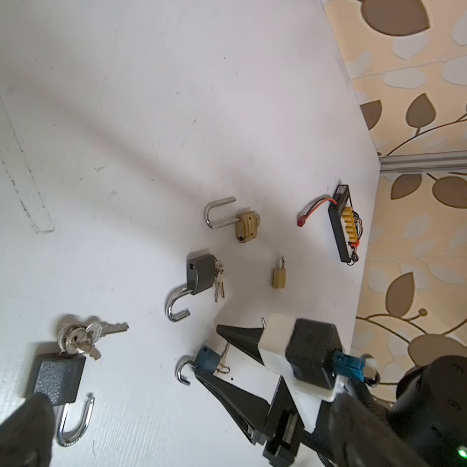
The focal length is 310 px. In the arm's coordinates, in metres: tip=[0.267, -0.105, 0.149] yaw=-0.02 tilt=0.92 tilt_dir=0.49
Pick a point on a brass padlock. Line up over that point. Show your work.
Brass padlock: pixel (248, 224)
Going straight down, the gripper lands at: (18, 317)
Error right in the picture ≈ 0.230 m
Error up in the picture ≈ 0.048 m
Picture right, in the arm's axes = (cos(yaw), sin(yaw)) = (cos(-0.02), sin(-0.02)) = (1.000, -0.020)
Picture up, in the arm's axes = (-sin(yaw), cos(yaw)) = (0.020, 1.000)
Move = error right × picture right + error up × picture up = 0.230 × (1.000, -0.020) + 0.048 × (0.020, 1.000) = (0.231, 0.043) m
New position = tip + move = (0.267, -0.105) + (0.231, 0.043) = (0.498, -0.062) m
Distance to move = √(0.231² + 0.043²) = 0.235 m
Already lined up (within 0.02 m)? 0.235 ≥ 0.02, so no
